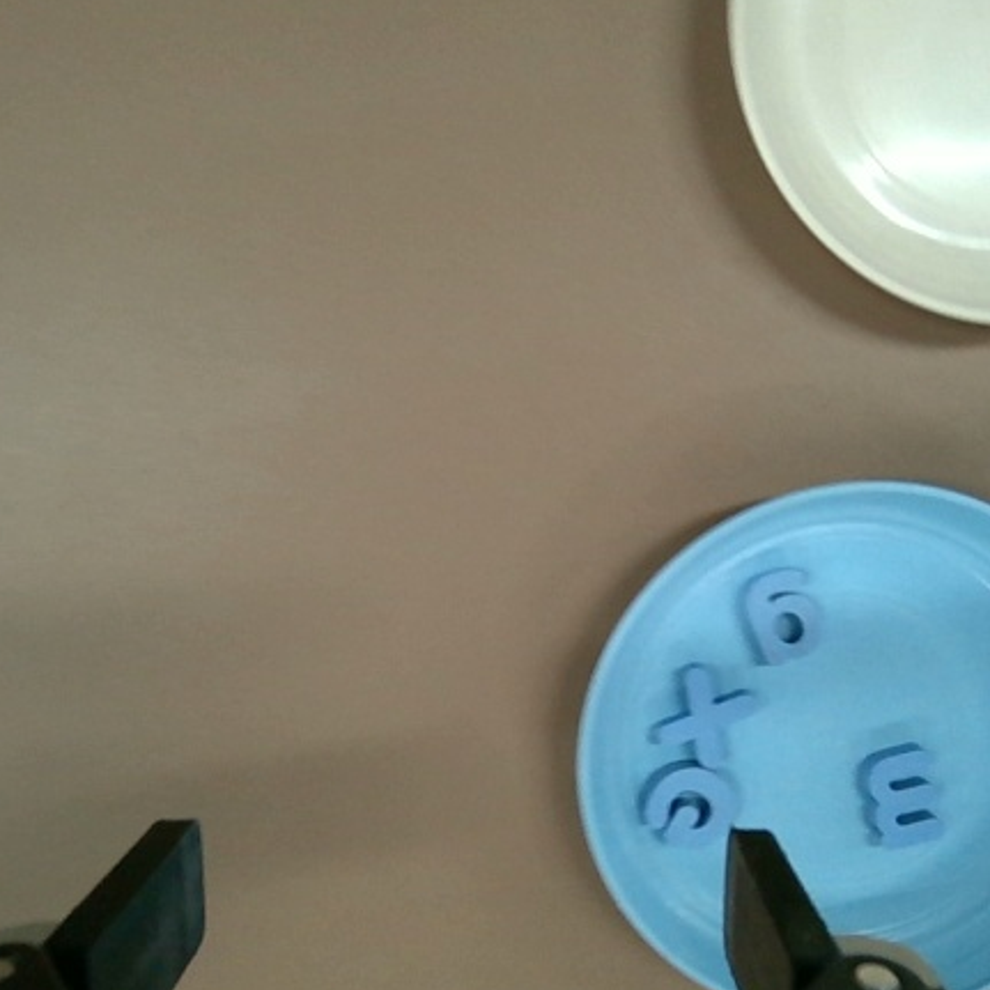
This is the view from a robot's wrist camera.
The blue plate @ 874,671 lies to the gripper's right.
Measured along the approach axis, the fingertips are short of the blue plate @ 874,671 by 16.4cm.
